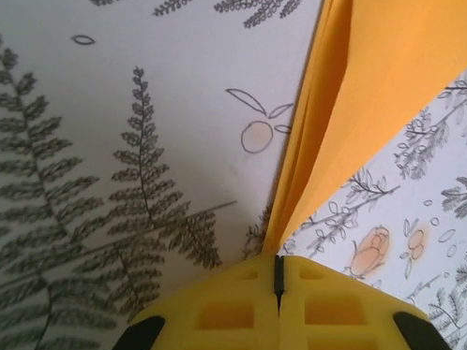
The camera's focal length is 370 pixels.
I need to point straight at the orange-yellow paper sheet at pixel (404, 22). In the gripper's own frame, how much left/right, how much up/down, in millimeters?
right: 36 mm, up: 57 mm
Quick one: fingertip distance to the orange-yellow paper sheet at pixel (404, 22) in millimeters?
77 mm
